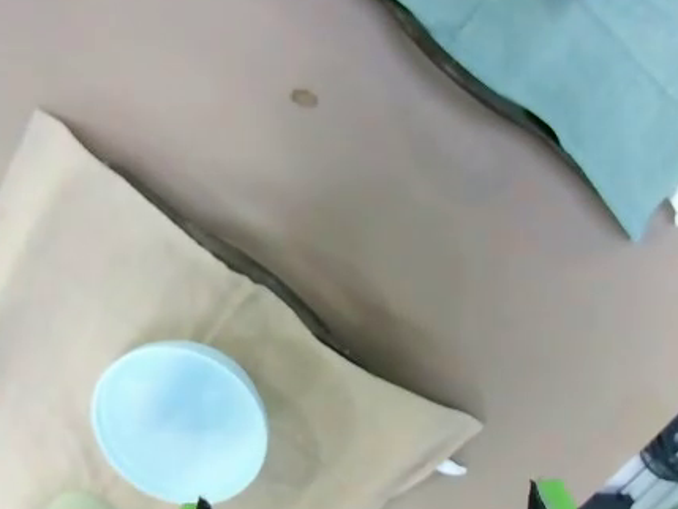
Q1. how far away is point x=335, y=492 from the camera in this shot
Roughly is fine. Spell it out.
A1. thirty-eight centimetres

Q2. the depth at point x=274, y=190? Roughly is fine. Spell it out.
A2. thirty-six centimetres

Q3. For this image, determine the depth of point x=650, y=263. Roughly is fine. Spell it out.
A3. thirty-six centimetres

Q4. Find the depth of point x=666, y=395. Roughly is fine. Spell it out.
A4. thirty-eight centimetres

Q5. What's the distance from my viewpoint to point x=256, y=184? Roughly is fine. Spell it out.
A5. thirty-five centimetres

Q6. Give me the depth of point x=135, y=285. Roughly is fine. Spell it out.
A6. thirty-six centimetres

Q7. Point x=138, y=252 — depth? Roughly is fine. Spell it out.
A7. thirty-five centimetres

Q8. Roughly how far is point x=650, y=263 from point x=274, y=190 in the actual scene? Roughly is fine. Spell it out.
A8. twenty-six centimetres

